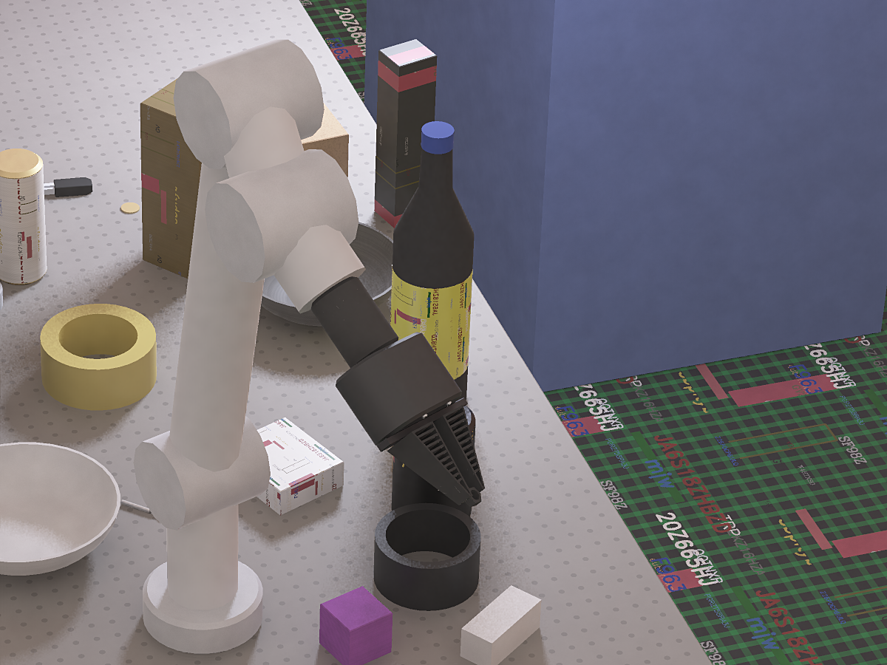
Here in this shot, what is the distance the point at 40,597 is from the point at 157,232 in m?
0.539

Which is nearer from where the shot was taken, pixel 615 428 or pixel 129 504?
pixel 129 504

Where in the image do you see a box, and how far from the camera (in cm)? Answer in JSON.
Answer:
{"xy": [297, 467], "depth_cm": 326.0}

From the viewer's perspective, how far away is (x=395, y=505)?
10.607ft

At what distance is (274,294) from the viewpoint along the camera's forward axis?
3533mm

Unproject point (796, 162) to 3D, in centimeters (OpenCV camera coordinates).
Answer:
(49.4, -23.7, 492.9)

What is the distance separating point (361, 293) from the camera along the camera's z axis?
2.679 m

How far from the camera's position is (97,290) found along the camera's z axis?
139.30 inches

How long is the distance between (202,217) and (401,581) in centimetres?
47.2

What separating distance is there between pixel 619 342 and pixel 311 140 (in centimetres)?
140.4

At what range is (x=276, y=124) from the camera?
2709mm

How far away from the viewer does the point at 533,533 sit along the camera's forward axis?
3.237m

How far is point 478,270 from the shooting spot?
5.145 m

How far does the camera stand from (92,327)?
342.8 centimetres

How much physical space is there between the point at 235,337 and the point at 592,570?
0.486 metres

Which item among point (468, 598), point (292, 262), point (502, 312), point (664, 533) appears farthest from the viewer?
point (502, 312)

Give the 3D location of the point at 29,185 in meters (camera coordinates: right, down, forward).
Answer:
(-0.408, -0.145, 3.473)

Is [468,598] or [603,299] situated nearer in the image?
[468,598]

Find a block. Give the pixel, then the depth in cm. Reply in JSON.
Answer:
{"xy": [355, 627], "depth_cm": 304.7}
